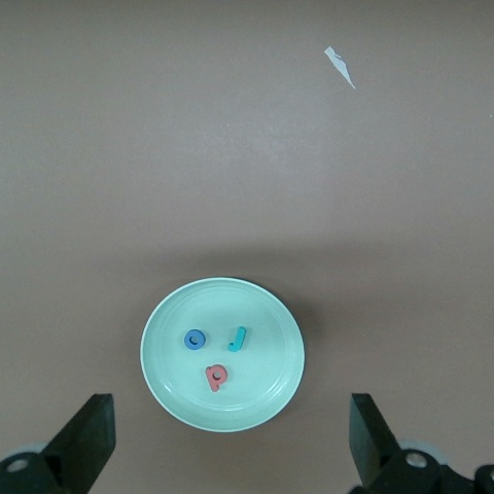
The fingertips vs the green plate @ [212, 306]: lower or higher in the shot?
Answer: The fingertips are lower in the shot.
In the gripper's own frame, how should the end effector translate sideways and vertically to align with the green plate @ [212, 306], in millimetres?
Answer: It's 47 millimetres left and 34 millimetres down.
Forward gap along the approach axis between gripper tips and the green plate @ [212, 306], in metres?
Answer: The green plate @ [212, 306] is 0.325 metres ahead.
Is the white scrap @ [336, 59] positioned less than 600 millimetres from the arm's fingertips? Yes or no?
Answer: yes
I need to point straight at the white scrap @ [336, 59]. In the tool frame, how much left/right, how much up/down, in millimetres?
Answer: Move 97 millimetres right and 254 millimetres up.
